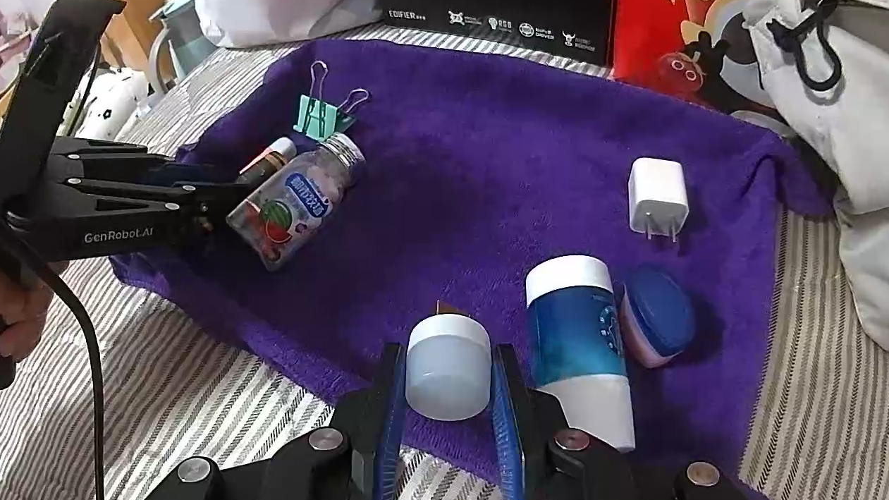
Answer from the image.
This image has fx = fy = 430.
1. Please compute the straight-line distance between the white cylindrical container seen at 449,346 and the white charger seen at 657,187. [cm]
Approximately 13.7 cm.
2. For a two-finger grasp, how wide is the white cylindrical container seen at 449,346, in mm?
I'd put it at 22 mm.
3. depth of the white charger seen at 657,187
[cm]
It's 18.7 cm away.
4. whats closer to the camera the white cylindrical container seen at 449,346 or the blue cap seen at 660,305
The white cylindrical container is in front.
